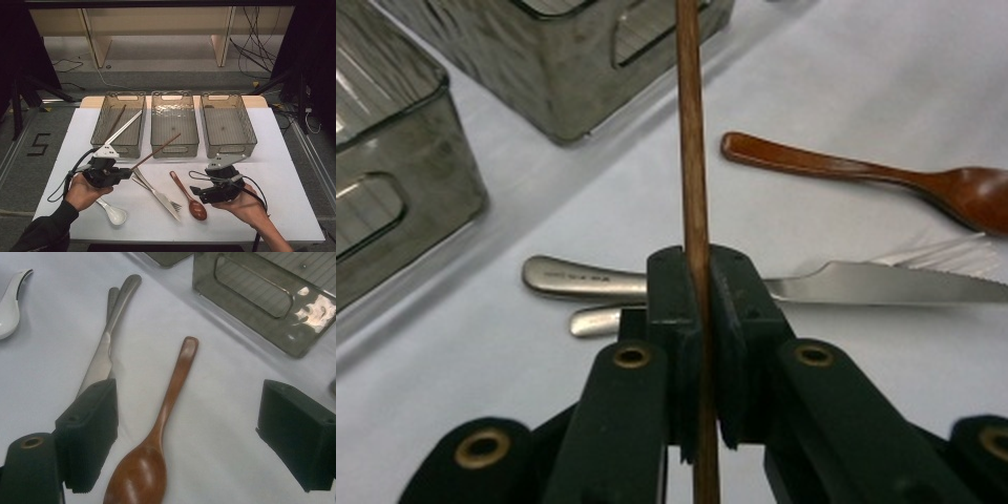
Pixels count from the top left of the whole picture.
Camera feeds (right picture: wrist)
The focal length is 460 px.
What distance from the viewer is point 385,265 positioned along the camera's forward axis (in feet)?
0.601

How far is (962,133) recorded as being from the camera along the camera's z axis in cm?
27.7

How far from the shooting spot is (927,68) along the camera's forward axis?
0.980 feet

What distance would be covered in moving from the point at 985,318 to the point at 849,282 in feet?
0.254

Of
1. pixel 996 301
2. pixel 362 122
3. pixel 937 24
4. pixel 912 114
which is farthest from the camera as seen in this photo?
pixel 937 24

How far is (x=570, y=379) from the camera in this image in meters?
0.186

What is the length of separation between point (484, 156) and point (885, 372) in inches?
8.53

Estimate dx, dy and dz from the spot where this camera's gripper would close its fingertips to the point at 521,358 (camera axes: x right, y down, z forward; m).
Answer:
(-0.068, 0.036, 0.073)

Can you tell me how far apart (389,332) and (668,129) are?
0.547 ft

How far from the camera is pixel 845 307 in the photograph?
217mm

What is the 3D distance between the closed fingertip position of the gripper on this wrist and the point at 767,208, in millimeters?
132

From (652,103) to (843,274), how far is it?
0.137 metres

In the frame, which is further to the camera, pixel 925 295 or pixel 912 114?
pixel 912 114

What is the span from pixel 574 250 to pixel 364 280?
0.086 m

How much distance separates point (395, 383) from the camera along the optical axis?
0.577ft

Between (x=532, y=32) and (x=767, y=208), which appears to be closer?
(x=532, y=32)

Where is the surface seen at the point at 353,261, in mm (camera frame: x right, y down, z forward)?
(-121, 4, 168)

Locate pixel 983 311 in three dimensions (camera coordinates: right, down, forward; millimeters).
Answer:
(151, 29, 225)

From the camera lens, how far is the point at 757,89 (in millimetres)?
271

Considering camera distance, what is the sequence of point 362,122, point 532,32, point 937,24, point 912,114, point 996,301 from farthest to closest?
point 937,24 → point 912,114 → point 362,122 → point 996,301 → point 532,32

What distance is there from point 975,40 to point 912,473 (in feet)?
1.195

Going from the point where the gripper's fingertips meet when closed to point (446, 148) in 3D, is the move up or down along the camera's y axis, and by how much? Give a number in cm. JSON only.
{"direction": "up", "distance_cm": 4.6}

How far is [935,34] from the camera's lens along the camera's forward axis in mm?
315

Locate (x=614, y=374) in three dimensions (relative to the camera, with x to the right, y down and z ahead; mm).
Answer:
(-9, 18, 67)

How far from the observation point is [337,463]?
0.530 ft

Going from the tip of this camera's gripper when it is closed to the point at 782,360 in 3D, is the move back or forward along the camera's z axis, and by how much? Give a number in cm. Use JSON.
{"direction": "back", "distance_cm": 4.3}

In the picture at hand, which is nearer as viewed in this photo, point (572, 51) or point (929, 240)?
point (572, 51)
